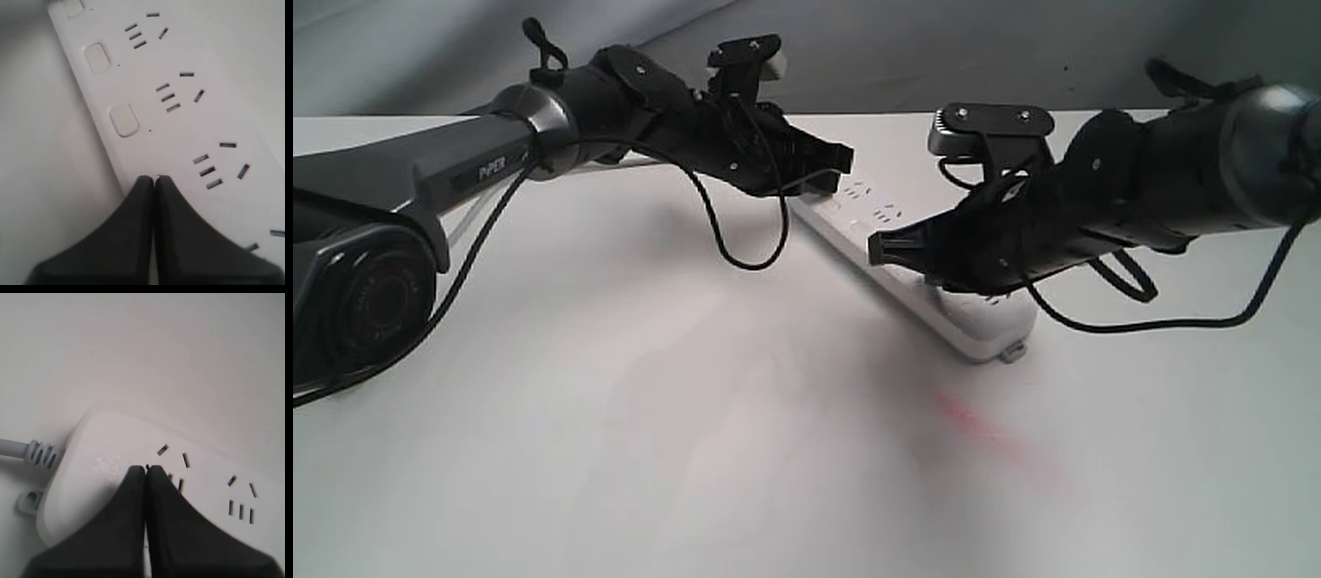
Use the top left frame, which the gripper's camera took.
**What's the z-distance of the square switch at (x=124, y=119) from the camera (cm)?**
15.3 cm.

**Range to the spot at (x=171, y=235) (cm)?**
7.4 cm.

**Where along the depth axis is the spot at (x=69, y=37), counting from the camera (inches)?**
6.9 in.

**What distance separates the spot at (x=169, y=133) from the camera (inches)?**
5.7 in.

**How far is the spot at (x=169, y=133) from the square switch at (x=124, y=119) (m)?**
0.025 m.

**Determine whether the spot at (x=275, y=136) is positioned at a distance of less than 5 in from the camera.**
No.

